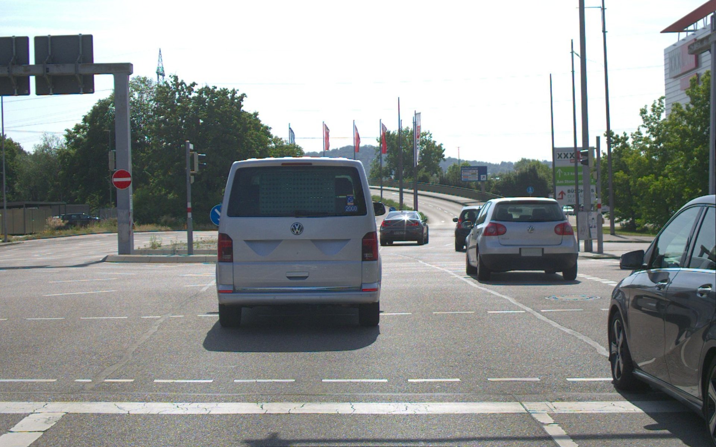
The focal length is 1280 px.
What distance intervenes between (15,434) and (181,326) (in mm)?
6835

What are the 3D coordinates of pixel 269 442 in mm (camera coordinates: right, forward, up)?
(-538, 7964, -1384)

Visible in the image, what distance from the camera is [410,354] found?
12.2 metres

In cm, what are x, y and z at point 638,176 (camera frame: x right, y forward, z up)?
(1652, 7465, 247)

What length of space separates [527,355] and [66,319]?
6.77 meters

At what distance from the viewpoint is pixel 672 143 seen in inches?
2881

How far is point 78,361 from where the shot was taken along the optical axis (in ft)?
38.5

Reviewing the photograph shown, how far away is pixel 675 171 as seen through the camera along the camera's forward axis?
201 feet

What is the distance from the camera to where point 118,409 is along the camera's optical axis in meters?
9.14

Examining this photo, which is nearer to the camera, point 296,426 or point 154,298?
point 296,426

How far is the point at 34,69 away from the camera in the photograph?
3880cm

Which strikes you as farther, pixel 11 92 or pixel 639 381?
pixel 11 92

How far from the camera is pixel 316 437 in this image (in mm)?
8156

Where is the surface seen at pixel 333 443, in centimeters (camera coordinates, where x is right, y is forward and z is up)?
(-14, 794, -138)

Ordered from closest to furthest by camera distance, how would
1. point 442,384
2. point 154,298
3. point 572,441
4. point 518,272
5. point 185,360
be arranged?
point 572,441 < point 442,384 < point 185,360 < point 154,298 < point 518,272

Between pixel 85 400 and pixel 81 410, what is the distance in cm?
49

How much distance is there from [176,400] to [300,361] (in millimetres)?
2429

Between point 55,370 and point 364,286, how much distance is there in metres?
3.66

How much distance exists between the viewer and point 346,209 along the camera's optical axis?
13.6m

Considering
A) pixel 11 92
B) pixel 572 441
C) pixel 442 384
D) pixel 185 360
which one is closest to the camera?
pixel 572 441

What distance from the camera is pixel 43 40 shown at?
3962 cm

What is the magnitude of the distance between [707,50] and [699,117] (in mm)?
24915
